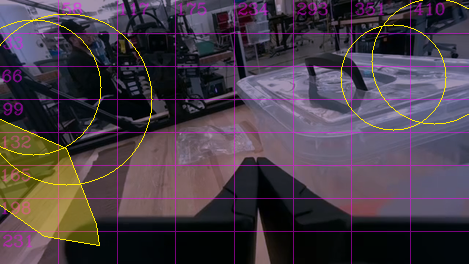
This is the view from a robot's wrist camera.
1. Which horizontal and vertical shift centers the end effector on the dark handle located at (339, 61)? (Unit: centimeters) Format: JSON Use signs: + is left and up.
{"left_cm": -9.1, "up_cm": 3.8}
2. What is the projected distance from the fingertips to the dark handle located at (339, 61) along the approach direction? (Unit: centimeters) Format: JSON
{"value_cm": 14.1}
